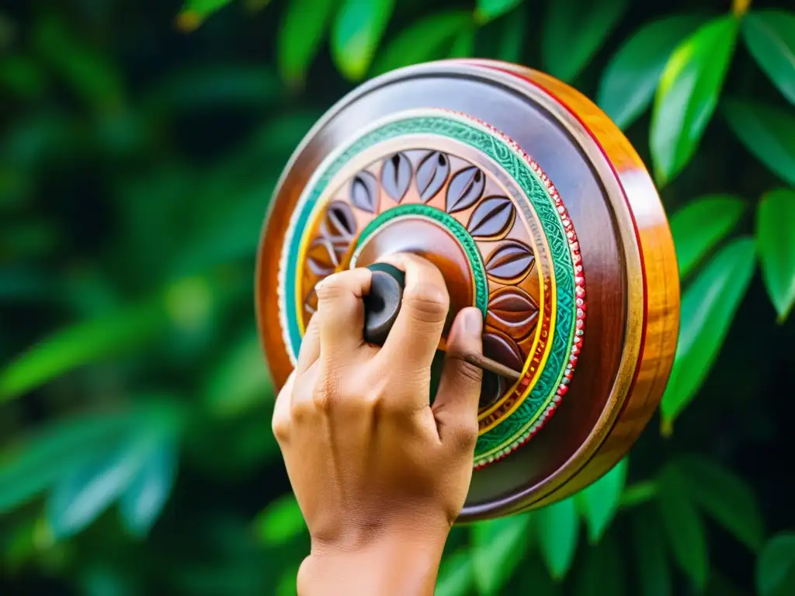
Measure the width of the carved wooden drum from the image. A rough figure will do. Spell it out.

twenty-two centimetres

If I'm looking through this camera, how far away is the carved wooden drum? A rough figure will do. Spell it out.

sixty-two centimetres

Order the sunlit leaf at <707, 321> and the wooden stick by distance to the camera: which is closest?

the wooden stick

